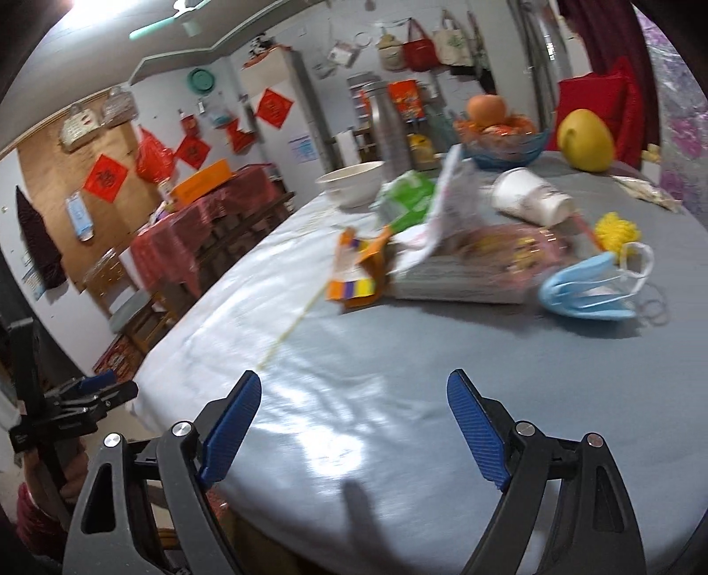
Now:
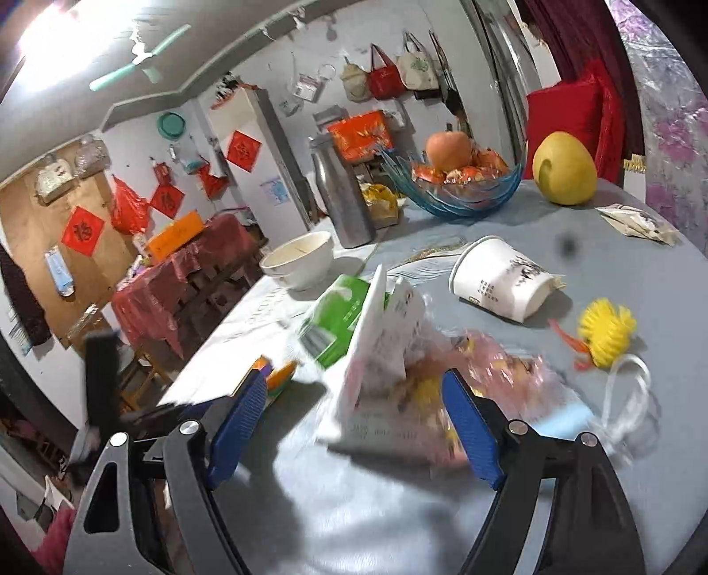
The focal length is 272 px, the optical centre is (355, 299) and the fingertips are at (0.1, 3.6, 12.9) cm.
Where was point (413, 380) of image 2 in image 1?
[471, 245]
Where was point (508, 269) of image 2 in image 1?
[538, 187]
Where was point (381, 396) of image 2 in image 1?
[446, 254]
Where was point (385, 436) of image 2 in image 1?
[455, 274]
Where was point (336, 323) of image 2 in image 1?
[407, 201]
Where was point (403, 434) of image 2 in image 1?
[470, 274]
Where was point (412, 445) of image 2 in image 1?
[479, 281]
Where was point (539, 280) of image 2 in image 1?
[563, 197]
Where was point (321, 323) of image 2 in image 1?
[396, 197]
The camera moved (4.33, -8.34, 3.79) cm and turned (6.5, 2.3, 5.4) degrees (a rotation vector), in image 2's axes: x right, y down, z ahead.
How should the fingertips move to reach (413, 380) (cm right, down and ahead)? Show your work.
Match in image 1: (471, 245)
Lens distortion: too large to triangulate
Depth by eye ≈ 16.8 cm
Right of the camera ≈ 3.7 cm
Down from the camera ≈ 5.2 cm
From the fingertips = (right, down, depth) - fingertips = (3.7, 5.2, 16.8) - (0.1, 3.6, 12.9) = (3.6, 1.6, 3.9) cm
Would the fingertips close on that exact spot? no
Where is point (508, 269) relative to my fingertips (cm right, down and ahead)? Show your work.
Match in image 1: (538, 187)
Lens distortion: too large to triangulate
Depth by eye ≈ 20.7 cm
Right of the camera ≈ 13.1 cm
Down from the camera ≈ -2.7 cm
From the fingertips = (right, down, depth) - fingertips = (13.1, -2.7, 20.7) - (0.1, 3.6, 12.9) = (13.0, -6.3, 7.8) cm
Would the fingertips close on that exact spot? no
